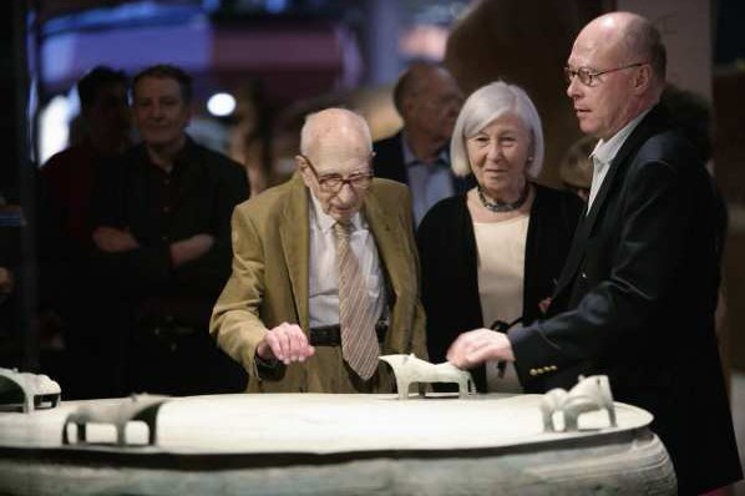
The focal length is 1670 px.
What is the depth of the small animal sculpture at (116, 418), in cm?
361.1
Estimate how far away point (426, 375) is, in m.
3.971
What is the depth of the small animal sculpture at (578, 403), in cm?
362.7
